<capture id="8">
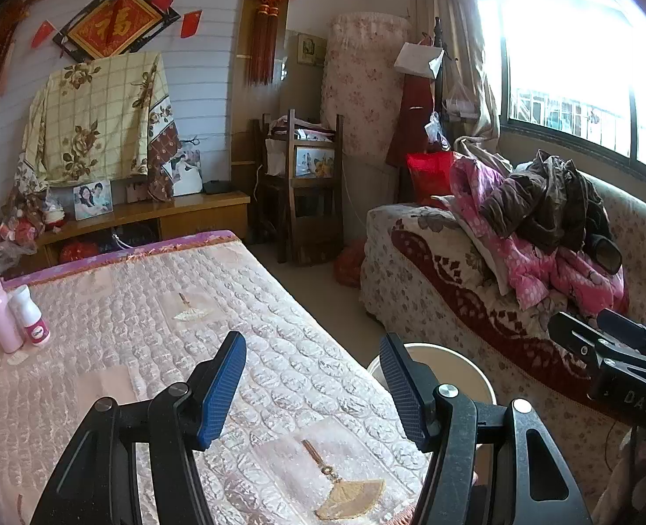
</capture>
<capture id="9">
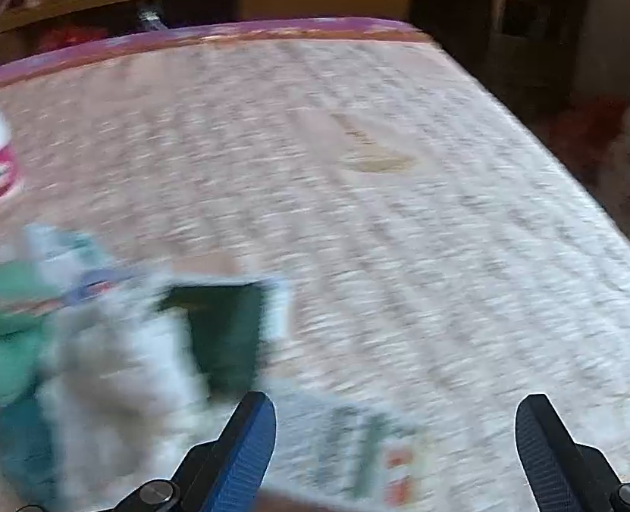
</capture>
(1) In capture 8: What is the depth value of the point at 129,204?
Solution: 132.2 centimeters
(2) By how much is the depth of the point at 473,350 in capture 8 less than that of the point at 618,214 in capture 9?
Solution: 23.0 centimeters
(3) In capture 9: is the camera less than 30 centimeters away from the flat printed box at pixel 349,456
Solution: yep
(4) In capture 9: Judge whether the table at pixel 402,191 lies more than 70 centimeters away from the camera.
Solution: nope
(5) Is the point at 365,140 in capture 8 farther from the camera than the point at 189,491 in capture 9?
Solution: yep
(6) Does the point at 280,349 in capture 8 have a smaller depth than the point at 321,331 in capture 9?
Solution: nope
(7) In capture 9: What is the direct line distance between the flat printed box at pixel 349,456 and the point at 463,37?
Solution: 149.5 centimeters
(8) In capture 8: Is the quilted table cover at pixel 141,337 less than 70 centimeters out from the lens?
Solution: yep
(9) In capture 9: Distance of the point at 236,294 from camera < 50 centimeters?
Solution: yep
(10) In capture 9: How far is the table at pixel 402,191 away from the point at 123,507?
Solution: 31.9 centimeters
